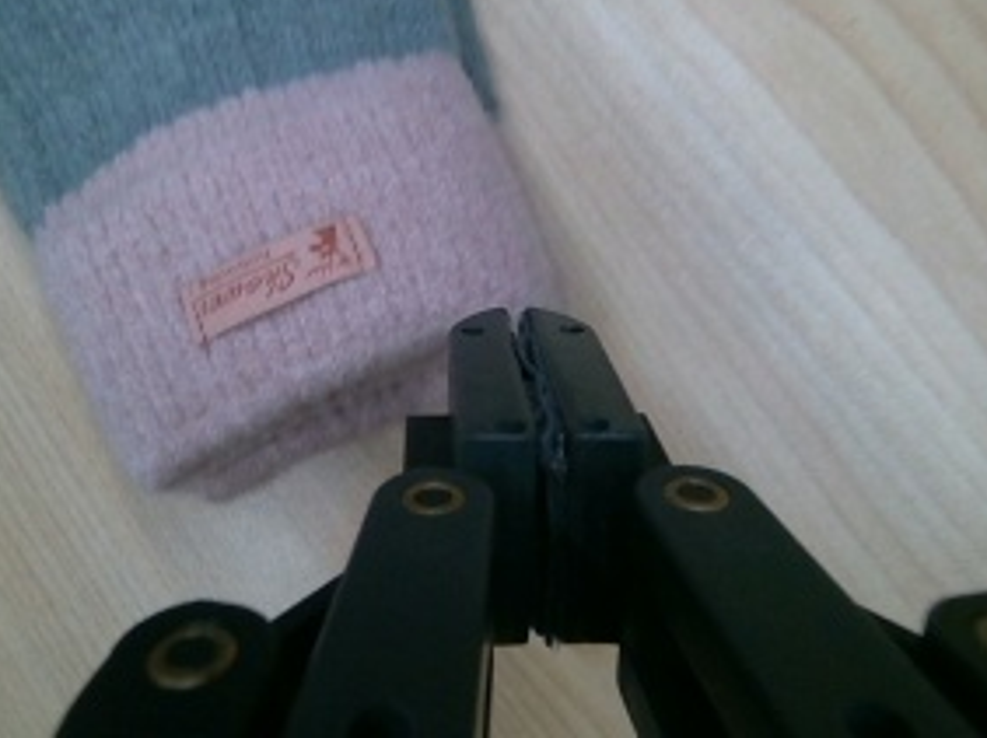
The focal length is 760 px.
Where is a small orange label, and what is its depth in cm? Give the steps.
Pixel: (281, 278)
Edges: (187, 315), (366, 237)
Size in pixels = sqrt((366 - 187)**2 + (315 - 237)**2) = 195 px
Actual size ~ 3.2 cm
Distance = focal length * actual size / size in pixels = 760 * 3.2 / 195 = 12.5 cm
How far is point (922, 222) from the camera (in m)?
0.158
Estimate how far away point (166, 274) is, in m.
0.125
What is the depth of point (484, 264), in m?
0.126
